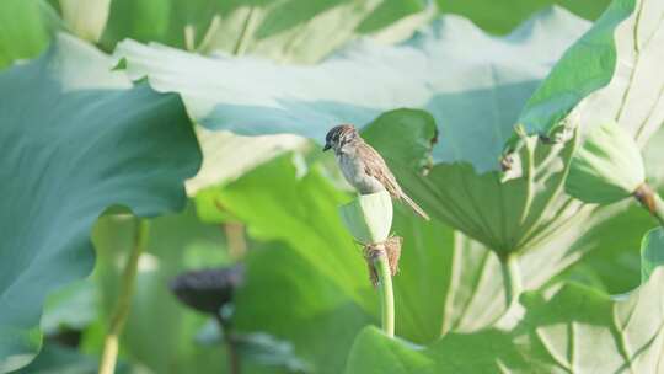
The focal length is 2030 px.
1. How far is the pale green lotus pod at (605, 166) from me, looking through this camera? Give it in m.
1.992 meters
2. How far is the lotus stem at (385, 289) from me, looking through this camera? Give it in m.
1.814 meters
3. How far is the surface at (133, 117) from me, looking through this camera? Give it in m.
2.449 meters
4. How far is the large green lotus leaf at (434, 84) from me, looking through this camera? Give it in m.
2.504 meters
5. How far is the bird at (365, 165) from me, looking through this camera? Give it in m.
1.860 meters
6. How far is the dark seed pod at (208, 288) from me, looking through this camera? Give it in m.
3.041 meters
